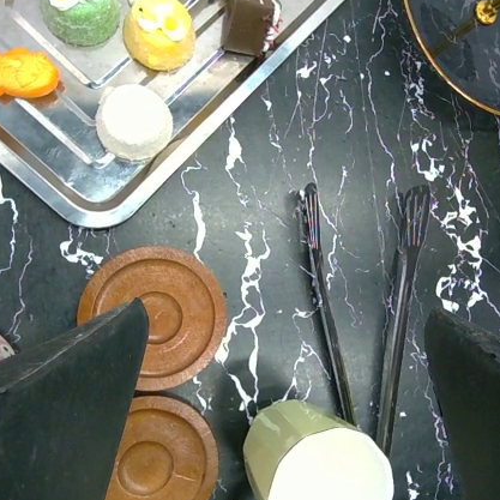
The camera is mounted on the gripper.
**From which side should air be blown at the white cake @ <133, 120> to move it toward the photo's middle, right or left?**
left

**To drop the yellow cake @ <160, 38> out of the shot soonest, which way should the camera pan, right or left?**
right

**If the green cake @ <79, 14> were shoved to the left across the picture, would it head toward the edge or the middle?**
the edge

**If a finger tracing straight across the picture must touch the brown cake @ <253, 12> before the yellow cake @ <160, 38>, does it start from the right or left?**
right

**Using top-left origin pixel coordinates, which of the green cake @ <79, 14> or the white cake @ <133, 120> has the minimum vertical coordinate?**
the green cake

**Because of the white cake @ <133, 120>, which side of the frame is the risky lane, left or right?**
left

